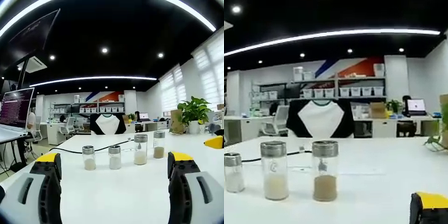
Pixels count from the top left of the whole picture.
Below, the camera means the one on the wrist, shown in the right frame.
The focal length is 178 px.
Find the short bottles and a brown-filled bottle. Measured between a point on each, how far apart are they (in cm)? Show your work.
Short bottles: pixel (233, 172), depth ≈ 35.5 cm
Brown-filled bottle: pixel (325, 170), depth ≈ 33.5 cm
Offset across the image ≈ 20.2 cm
Depth offset = 35.5 - 33.5 = 2.0 cm
Distance = √(offset across the image² + depth offset²) = √(20.2² + 2.0²) = 20.3 cm
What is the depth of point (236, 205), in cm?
30.4
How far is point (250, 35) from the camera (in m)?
3.98
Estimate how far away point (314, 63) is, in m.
5.41
